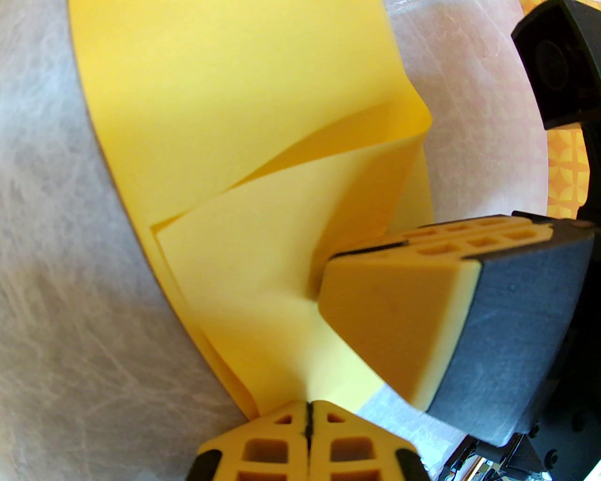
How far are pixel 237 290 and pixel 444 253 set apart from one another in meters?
0.05

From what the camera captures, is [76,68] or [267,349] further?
[267,349]

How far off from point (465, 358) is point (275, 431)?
4.8cm

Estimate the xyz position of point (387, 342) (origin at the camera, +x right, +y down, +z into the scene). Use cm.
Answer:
(1.9, 1.9, 6.4)

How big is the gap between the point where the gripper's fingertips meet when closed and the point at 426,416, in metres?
0.14

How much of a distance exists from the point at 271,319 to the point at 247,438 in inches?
1.23

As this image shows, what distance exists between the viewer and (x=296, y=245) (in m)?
0.08

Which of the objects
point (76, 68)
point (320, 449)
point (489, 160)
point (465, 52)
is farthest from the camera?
point (489, 160)

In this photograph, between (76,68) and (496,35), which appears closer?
(76,68)

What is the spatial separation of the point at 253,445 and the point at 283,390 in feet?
0.07

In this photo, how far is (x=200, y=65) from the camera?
2.11 inches

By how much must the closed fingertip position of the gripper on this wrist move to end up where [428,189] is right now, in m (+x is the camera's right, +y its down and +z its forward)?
(0.055, -0.070, 0.022)

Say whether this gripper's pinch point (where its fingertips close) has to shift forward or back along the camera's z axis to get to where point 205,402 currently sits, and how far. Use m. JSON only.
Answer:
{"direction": "back", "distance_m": 0.022}

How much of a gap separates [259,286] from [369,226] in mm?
39

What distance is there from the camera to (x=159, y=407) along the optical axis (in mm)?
62

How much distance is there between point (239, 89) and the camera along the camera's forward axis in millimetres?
60

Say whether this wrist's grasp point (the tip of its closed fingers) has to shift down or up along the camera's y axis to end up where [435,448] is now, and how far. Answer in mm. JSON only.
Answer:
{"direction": "down", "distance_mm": 138}

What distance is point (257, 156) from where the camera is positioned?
0.218 ft

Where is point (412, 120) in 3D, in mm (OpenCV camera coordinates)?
(40, -46, 99)

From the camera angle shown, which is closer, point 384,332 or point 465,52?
point 384,332

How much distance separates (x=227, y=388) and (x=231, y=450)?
17 millimetres

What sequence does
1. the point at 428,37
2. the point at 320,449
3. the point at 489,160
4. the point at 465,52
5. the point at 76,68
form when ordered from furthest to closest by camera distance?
the point at 489,160 > the point at 465,52 > the point at 428,37 > the point at 320,449 > the point at 76,68

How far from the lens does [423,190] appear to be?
0.11 m

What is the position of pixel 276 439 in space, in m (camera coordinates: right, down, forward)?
(-0.006, 0.046, 0.068)

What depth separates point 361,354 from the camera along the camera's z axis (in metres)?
0.07

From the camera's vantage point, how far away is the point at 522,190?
236mm

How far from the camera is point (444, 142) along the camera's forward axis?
0.389 ft
